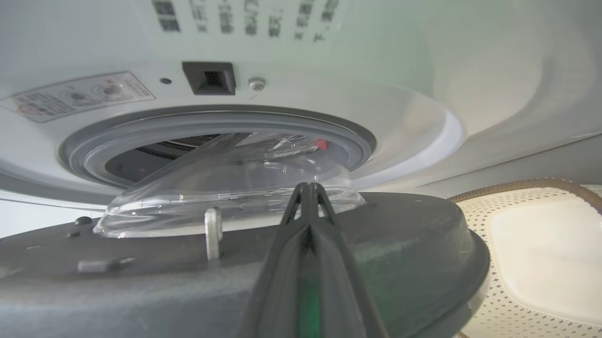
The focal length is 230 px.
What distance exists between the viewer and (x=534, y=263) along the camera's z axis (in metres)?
0.362

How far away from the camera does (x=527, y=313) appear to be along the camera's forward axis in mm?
360

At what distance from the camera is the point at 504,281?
401mm

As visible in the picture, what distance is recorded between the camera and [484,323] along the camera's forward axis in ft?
1.261
